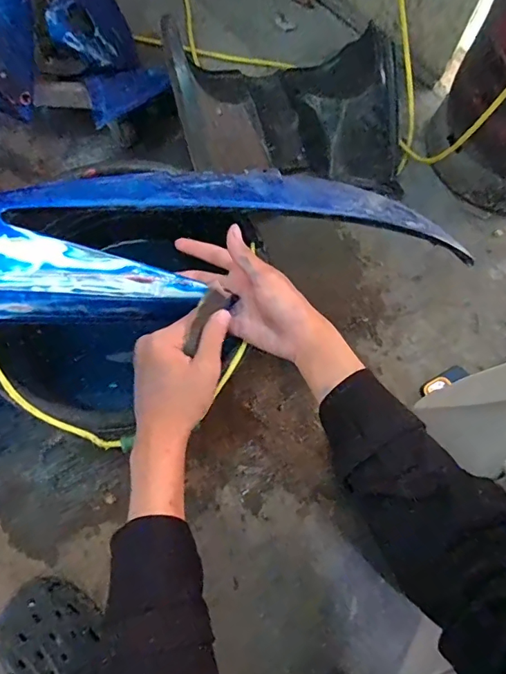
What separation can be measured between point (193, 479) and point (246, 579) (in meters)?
0.15

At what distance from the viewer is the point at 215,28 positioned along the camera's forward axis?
39.94 inches

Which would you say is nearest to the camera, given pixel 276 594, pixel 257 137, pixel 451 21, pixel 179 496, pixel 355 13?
pixel 179 496

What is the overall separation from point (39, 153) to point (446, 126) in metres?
0.76

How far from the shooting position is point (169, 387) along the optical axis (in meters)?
0.40

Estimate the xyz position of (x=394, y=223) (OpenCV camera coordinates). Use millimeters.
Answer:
(165, -133, 542)

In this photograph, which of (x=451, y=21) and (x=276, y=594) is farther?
(x=451, y=21)

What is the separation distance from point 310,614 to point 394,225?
522 millimetres

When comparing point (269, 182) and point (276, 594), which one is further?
point (276, 594)

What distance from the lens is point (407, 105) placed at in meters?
0.90

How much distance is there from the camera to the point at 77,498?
665 mm

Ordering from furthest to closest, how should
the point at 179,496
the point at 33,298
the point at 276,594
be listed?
the point at 276,594 > the point at 33,298 > the point at 179,496

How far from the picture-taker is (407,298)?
2.607 feet

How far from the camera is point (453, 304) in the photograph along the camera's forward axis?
814 millimetres

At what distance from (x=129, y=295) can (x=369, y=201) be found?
30.2 centimetres

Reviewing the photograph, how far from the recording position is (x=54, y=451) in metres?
0.69

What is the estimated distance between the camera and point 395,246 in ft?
2.75

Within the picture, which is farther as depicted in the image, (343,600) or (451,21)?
(451,21)

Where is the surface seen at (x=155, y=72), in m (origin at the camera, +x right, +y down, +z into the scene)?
(-0.182, -0.492, 0.864)

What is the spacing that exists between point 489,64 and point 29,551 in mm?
990

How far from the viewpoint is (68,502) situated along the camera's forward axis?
663 mm

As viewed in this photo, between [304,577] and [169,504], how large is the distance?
373mm

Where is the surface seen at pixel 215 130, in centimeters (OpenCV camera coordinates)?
(-6.3, -34.7, 78.1)
